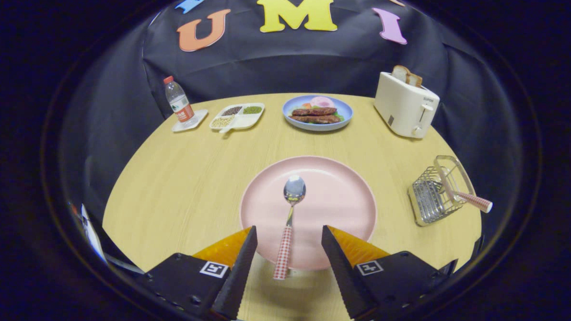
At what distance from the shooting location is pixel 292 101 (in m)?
0.455

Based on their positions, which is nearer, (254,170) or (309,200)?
(309,200)

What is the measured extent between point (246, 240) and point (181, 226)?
18.8 cm

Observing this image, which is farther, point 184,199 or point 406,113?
point 406,113

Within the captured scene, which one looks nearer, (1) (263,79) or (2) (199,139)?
(2) (199,139)

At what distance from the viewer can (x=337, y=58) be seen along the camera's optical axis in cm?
50.7

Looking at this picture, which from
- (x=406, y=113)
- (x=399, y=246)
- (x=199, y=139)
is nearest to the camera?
(x=399, y=246)

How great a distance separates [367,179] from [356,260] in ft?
0.709

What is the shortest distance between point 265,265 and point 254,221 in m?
0.080

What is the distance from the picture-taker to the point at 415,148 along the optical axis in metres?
0.311

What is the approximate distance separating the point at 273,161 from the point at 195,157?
198mm

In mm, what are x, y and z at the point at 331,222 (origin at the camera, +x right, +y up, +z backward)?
(67, -104, -202)

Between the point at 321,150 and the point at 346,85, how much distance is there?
20.58 inches

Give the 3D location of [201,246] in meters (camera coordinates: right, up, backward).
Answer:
(-0.135, -0.157, -0.180)

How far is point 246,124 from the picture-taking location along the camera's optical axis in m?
0.391

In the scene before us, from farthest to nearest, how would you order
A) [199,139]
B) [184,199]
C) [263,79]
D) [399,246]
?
[263,79] > [199,139] > [184,199] > [399,246]

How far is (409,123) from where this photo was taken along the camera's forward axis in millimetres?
290

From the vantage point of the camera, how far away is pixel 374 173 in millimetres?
266

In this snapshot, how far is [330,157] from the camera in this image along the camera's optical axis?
306 mm

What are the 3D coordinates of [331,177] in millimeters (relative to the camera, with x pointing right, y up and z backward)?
(79, -33, -257)

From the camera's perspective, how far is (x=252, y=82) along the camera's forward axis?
63.3cm

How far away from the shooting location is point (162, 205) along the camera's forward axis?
234 millimetres

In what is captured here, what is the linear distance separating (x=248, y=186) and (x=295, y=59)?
642 millimetres
